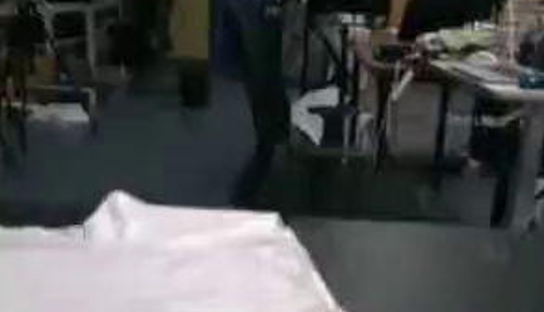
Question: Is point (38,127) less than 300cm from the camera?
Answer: no

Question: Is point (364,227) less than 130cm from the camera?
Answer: yes

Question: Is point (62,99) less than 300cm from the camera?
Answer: no

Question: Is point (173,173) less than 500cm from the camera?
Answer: yes

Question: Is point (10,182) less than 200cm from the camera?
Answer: no

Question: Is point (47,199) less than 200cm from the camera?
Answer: no

